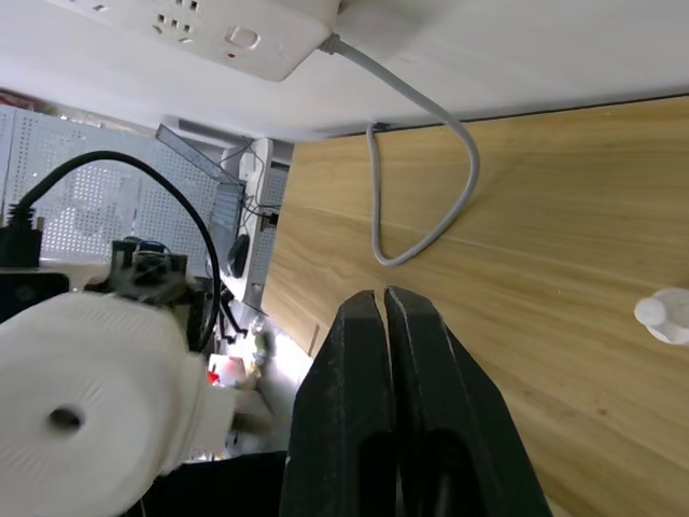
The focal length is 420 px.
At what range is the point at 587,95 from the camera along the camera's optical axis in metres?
0.260

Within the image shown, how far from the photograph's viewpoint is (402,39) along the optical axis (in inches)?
9.70

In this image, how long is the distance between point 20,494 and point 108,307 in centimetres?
5.1

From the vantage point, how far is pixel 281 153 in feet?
3.248

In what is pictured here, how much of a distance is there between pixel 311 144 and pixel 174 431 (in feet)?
1.957

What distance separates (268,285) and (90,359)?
655 mm

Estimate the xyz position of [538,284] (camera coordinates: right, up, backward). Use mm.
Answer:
(128, -16, -277)

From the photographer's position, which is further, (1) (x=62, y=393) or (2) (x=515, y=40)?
(2) (x=515, y=40)

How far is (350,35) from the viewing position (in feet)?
0.834

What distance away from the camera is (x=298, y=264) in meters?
0.656

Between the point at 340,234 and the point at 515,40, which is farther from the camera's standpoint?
the point at 340,234

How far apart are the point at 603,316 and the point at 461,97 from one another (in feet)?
0.616

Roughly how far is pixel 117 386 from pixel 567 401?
24.1 centimetres

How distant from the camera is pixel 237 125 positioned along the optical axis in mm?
881

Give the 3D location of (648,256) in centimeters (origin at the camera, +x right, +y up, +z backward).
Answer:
(16.3, 0.2, -22.4)

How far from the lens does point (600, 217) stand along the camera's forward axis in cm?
25.0

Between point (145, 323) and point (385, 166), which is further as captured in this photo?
point (385, 166)

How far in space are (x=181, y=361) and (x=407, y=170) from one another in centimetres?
33.6

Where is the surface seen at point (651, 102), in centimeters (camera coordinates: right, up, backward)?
(17.3, 8.9, -23.3)

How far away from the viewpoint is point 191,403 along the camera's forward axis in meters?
0.131

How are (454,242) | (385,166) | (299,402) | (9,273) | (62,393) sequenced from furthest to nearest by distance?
(385,166), (454,242), (9,273), (62,393), (299,402)

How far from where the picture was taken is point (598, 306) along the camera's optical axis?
243mm

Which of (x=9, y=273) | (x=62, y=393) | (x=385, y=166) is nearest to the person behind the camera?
(x=62, y=393)
